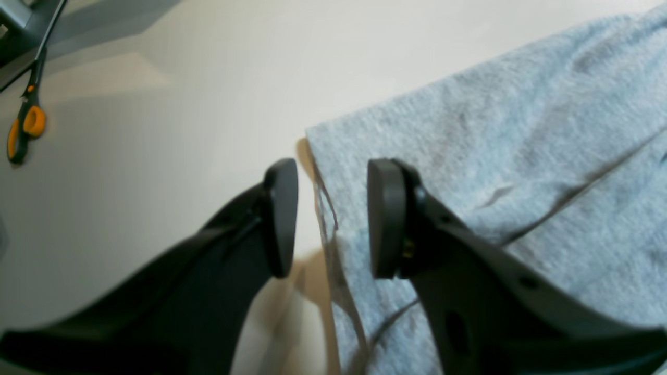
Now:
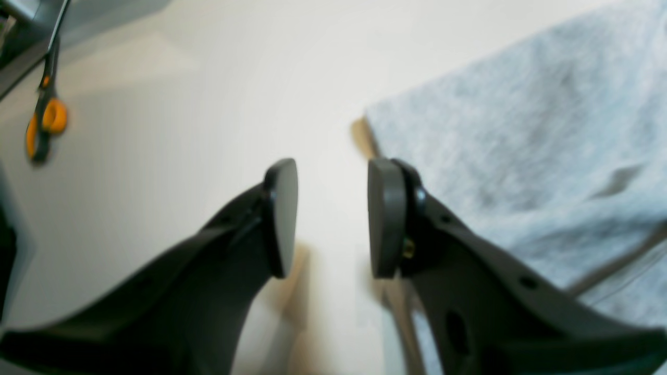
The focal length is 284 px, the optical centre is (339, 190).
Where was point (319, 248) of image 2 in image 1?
hidden
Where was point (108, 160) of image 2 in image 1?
[82, 165]
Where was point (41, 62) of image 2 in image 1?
[28, 71]
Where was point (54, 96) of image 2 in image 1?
[36, 102]
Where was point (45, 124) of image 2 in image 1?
[25, 128]
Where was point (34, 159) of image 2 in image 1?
[13, 160]
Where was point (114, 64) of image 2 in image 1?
[97, 76]
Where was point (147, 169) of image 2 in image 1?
[118, 174]
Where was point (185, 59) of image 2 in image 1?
[162, 76]
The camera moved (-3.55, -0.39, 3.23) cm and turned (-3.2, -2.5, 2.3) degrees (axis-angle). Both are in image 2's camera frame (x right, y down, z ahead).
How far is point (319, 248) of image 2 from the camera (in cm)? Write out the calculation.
In image 1: hidden, so can't triangulate
Depth ≈ 19.6 cm
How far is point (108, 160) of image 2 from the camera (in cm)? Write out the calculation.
In image 1: (82, 165)
Lens distortion: small
With the camera's turn undone = (82, 165) rotated by (3.2, 2.5, -2.3) degrees = (101, 160)
Disparity in x = 101 - 108 = -7 px, too small to triangulate
Depth ≈ 31.3 cm
